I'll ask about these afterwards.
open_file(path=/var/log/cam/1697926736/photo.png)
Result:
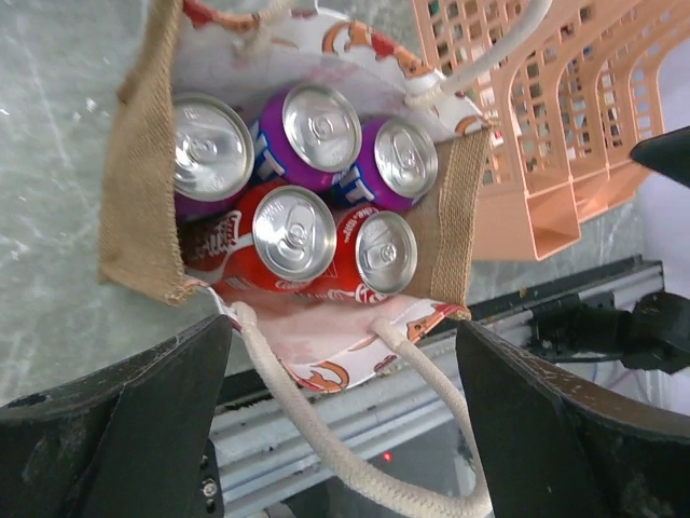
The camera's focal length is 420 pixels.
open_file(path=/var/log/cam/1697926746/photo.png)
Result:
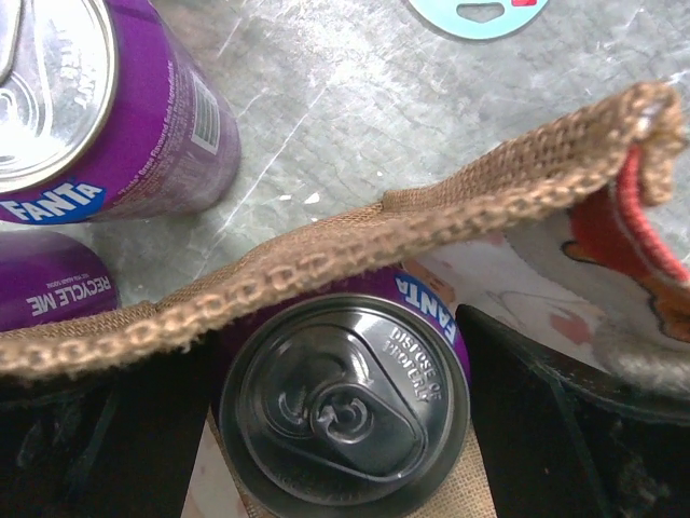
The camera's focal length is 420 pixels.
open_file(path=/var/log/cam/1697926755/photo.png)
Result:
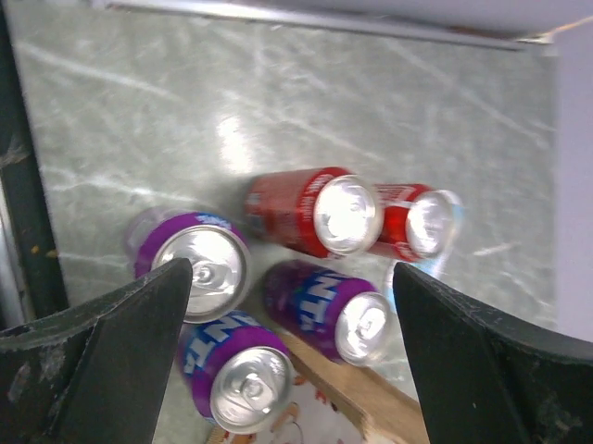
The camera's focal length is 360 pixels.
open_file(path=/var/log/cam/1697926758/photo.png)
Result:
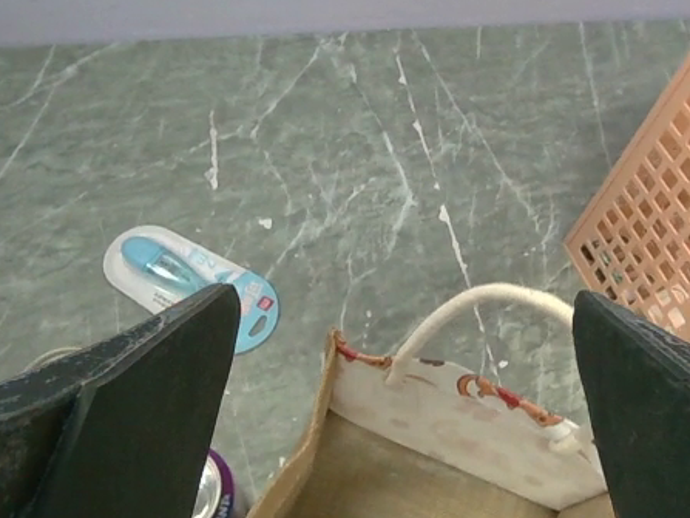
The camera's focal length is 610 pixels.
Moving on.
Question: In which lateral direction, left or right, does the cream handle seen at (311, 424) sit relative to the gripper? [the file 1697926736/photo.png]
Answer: left

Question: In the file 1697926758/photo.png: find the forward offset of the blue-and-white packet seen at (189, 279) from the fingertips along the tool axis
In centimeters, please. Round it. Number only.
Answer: 22

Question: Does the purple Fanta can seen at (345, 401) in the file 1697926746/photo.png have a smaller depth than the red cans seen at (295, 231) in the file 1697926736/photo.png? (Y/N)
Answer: Y

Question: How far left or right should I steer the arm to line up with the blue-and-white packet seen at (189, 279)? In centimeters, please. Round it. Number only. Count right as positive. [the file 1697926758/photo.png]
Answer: -20

